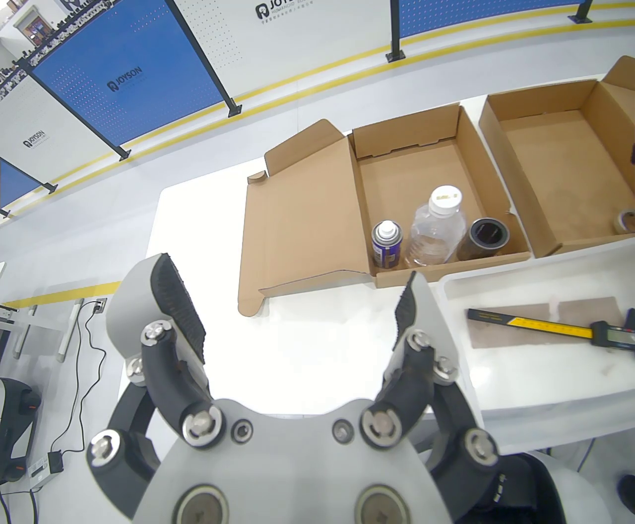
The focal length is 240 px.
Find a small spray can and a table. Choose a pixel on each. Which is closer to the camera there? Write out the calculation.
Small spray can: pixel (386, 243), depth ≈ 34.6 cm
Table: pixel (307, 356), depth ≈ 41.1 cm
Depths: 34.6 < 41.1
Closer to the camera: small spray can
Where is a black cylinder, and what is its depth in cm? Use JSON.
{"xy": [487, 239], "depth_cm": 33.6}
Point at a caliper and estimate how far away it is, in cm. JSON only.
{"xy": [550, 326], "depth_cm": 31.1}
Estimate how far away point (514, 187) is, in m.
0.38
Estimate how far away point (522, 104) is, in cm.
42.4
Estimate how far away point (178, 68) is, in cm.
194.1
